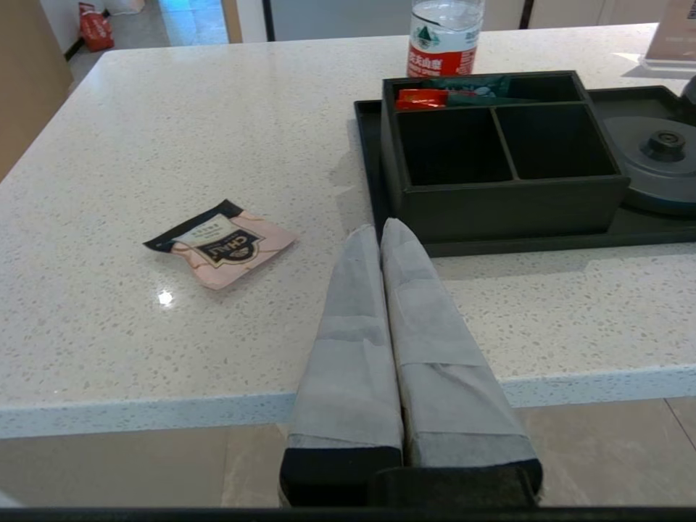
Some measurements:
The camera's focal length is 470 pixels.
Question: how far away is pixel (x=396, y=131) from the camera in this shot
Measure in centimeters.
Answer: 34.2 centimeters, roughly.

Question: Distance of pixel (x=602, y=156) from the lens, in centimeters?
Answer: It's 35.0 centimeters away.

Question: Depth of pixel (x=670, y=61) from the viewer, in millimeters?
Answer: 620 millimeters or so.

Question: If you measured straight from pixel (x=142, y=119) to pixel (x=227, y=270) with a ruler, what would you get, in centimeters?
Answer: The distance is about 28.3 centimeters.

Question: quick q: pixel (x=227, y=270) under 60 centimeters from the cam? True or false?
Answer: true

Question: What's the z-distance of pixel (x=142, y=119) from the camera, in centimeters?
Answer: Around 52.9 centimeters.

